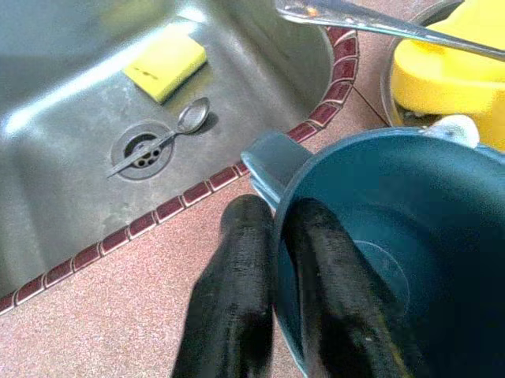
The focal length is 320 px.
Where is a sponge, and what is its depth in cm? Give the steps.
Location: (169, 61)
Opposite edges: (141, 88), (191, 39)
Span in the image = √((191 − 141)² + (88 − 39)²) = 70 px
Real span ≈ 9.6 cm
Distance = focal length × real span / span in the image = 320 × 9.6 / 70 = 43.9 cm
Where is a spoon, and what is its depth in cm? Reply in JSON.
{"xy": [193, 114], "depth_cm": 41.0}
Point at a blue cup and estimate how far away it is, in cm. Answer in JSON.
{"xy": [418, 198], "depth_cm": 10.1}
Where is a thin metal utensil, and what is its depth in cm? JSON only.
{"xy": [319, 12], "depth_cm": 12.9}
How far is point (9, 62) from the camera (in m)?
0.39
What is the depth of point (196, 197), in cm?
20.6
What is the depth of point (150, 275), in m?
0.19
